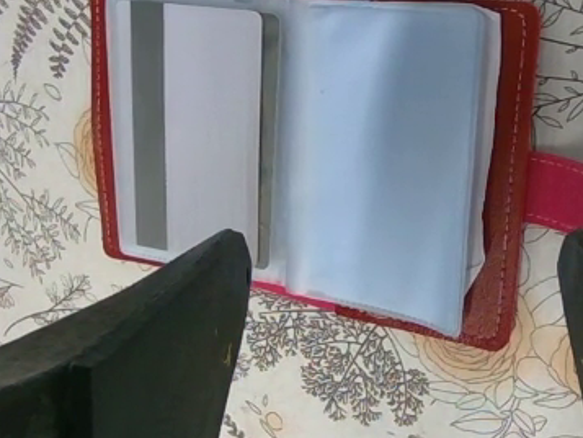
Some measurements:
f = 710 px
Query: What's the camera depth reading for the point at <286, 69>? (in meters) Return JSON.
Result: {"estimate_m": 0.219}
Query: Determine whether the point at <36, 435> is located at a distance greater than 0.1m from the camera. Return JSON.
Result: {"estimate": false}
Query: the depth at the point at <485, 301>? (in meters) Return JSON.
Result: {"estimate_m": 0.209}
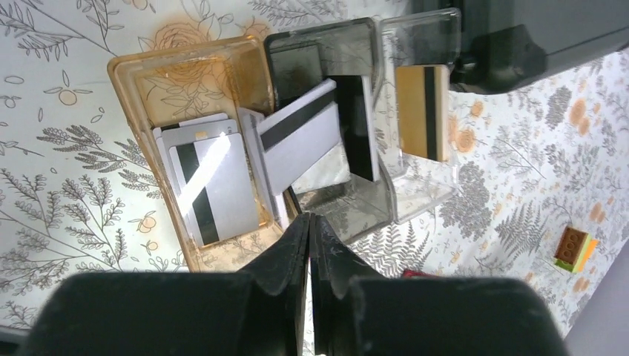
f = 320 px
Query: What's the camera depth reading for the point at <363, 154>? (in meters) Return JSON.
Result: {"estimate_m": 0.260}
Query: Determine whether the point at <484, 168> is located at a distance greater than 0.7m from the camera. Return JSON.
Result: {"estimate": false}
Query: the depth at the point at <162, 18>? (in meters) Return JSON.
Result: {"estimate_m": 0.210}
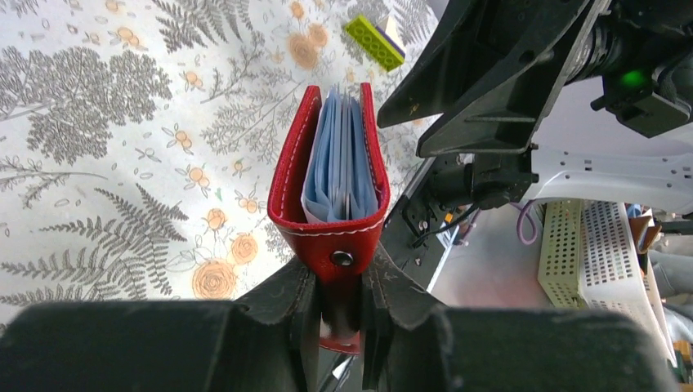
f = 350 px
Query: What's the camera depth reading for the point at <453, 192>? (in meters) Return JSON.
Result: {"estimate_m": 0.519}
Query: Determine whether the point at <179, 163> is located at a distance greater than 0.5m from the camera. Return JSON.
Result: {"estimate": false}
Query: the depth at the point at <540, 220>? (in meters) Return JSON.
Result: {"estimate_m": 0.868}
